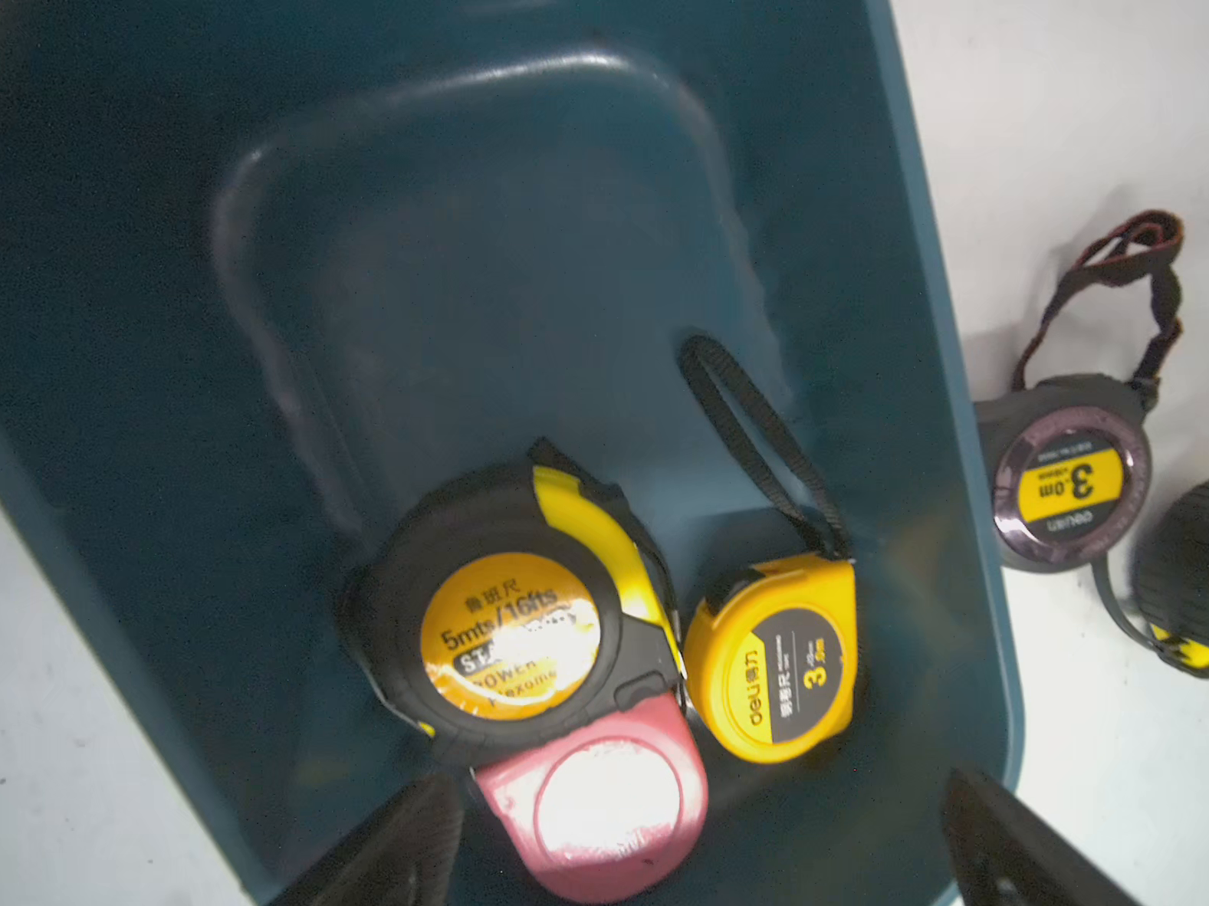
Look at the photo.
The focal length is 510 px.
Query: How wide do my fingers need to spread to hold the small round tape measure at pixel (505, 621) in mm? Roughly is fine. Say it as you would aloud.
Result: Eighty-six millimetres
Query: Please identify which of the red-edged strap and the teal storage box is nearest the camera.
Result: The teal storage box
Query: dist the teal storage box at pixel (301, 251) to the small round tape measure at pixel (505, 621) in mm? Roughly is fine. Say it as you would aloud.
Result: One hundred ten millimetres
